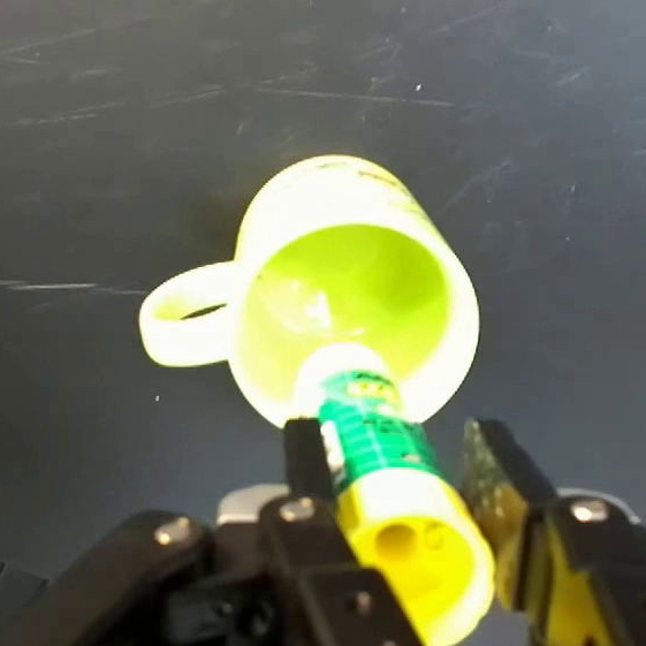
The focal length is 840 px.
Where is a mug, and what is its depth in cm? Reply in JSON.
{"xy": [342, 272], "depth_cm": 37.6}
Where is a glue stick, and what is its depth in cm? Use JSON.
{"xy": [409, 529], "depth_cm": 15.1}
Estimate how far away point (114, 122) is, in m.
0.35
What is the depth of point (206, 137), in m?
0.36
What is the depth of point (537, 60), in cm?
34.0
